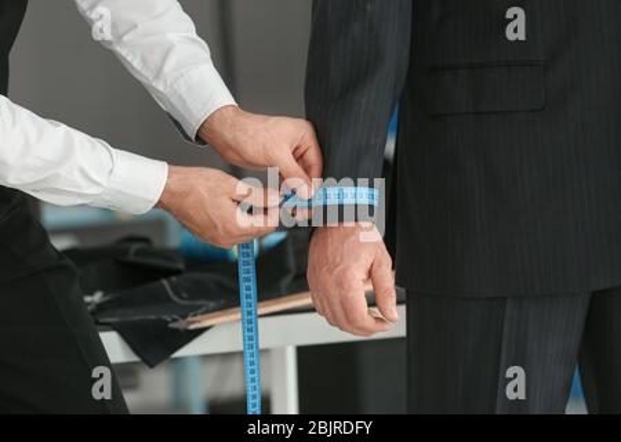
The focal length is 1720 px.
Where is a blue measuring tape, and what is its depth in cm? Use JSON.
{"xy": [251, 283], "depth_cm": 257.7}
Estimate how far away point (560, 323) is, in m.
2.448
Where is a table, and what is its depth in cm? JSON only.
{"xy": [271, 344], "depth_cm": 325.6}
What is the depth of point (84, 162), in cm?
243.5
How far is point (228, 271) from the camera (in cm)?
370.2
